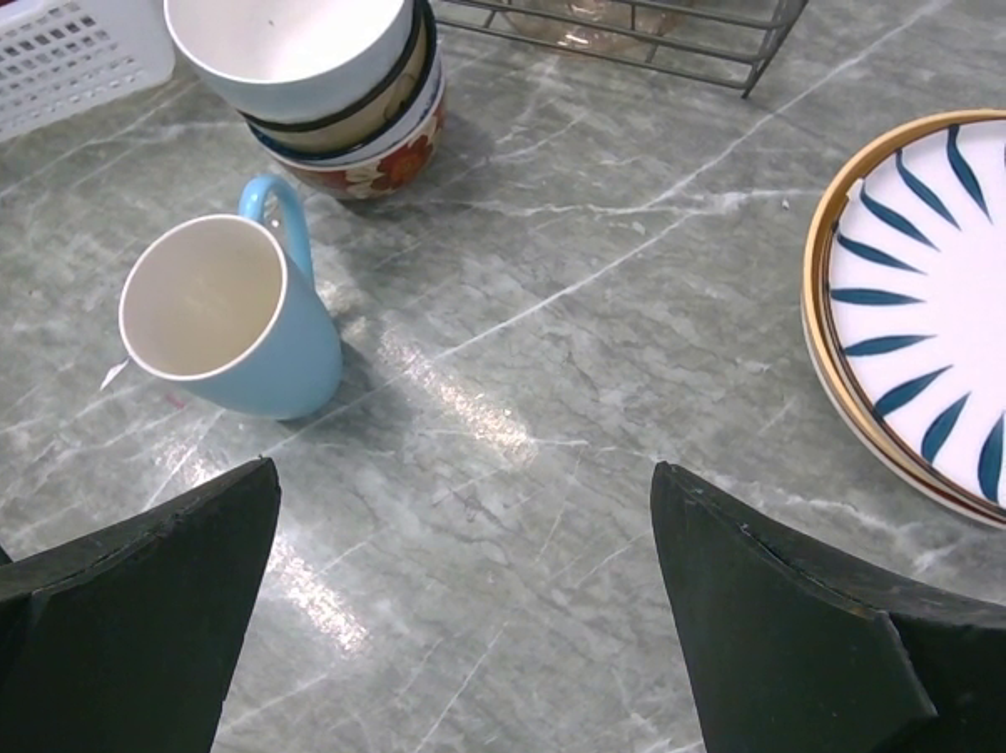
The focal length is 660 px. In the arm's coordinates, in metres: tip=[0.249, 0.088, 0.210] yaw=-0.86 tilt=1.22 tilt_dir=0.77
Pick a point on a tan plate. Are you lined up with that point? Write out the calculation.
Tan plate: at (856, 408)
Spot straight below the gripper: (537, 561)
Error right in the image ≈ 0.145 m
Error up in the image ≈ 0.058 m
Image right, in the arm's axes = (cos(yaw), sin(yaw)) = (cos(-0.86), sin(-0.86)) = (0.652, -0.758)
Image up, in the arm's axes = (-sin(yaw), cos(yaw)) = (0.758, 0.652)
Move = error right × image right + error up × image up = 0.145 × (0.652, -0.758) + 0.058 × (0.758, 0.652) = (0.139, -0.072) m
Goal = tip + move = (0.249, 0.088) + (0.139, -0.072) = (0.388, 0.016) m
Length of the move = √(0.139² + (-0.072)²) = 0.157 m
Lined up (within 0.02 m)? 0.157 ≥ 0.02, so no
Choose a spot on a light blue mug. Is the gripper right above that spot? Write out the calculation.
Light blue mug: at (224, 318)
Spot straight below the gripper: (537, 561)
Error right in the image ≈ -0.159 m
Error up in the image ≈ 0.124 m
Image right, in the arm's axes = (cos(yaw), sin(yaw)) = (cos(-0.86), sin(-0.86)) = (0.652, -0.758)
Image up, in the arm's axes = (-sin(yaw), cos(yaw)) = (0.758, 0.652)
Move = error right × image right + error up × image up = -0.159 × (0.652, -0.758) + 0.124 × (0.758, 0.652) = (-0.010, 0.201) m
Goal = tip + move = (0.249, 0.088) + (-0.010, 0.201) = (0.239, 0.289) m
Length of the move = √((-0.010)² + 0.201²) = 0.201 m
Lined up (within 0.02 m)? 0.201 ≥ 0.02, so no
